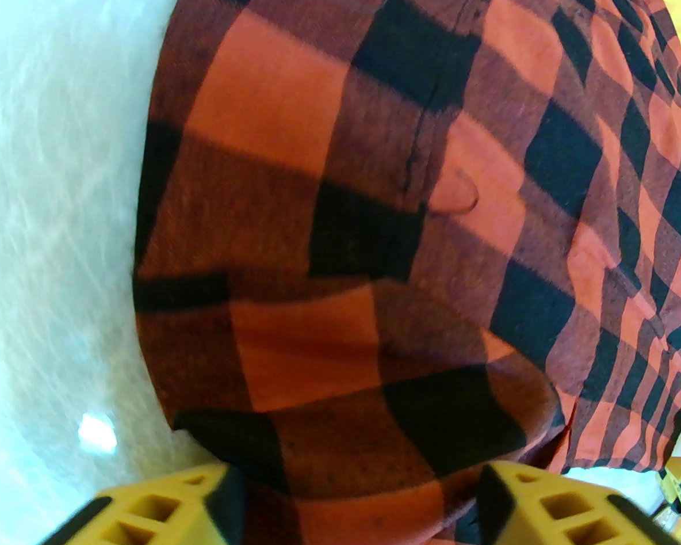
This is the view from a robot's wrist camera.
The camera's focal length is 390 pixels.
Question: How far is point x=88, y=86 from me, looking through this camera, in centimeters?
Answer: Depth: 7.5 cm.

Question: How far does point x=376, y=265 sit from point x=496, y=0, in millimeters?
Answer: Roughly 117 mm.

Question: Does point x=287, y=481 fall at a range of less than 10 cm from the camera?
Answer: yes

